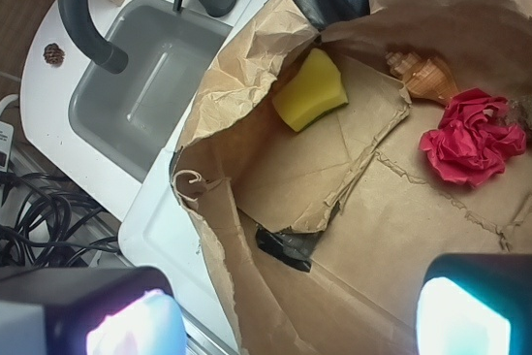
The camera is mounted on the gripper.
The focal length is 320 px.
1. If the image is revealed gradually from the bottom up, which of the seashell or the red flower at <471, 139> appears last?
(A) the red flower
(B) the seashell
B
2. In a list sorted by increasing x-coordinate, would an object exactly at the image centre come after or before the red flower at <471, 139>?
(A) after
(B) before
B
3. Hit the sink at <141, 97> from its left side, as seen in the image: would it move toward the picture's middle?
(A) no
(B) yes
B
